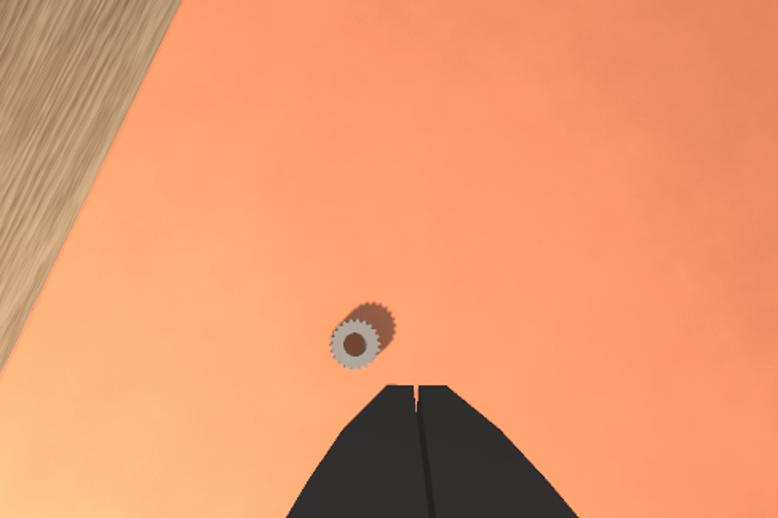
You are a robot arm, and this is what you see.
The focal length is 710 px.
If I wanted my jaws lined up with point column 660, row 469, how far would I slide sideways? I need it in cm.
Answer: right 14.7
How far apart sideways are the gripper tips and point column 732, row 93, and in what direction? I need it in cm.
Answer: right 19.6
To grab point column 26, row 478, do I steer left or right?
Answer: left
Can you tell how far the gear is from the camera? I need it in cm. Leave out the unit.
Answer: 35.0
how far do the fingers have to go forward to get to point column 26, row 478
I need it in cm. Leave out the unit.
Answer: 14.5
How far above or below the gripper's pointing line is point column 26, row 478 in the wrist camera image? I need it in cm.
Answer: down 18.8
